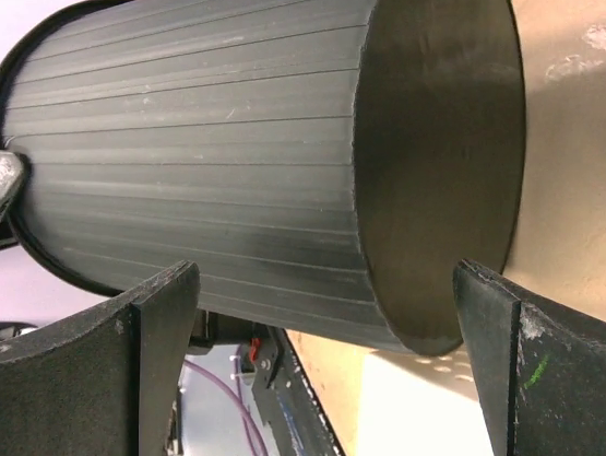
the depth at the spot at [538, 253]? 24.5 cm.
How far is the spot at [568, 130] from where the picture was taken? 23.3 cm.
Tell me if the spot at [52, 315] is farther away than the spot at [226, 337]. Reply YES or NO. YES.
